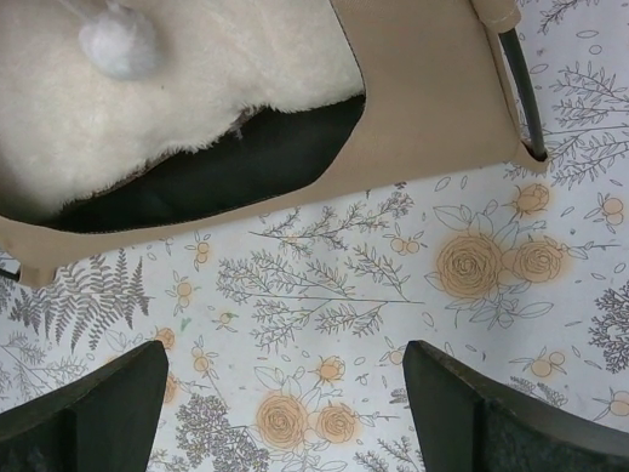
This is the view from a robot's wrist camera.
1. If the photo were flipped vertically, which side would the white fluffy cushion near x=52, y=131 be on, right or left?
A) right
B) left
B
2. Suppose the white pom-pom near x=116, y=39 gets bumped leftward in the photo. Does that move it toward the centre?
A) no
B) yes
A
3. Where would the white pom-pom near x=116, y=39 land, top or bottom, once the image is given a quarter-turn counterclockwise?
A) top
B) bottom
B
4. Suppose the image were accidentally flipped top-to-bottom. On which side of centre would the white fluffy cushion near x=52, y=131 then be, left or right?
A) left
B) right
A
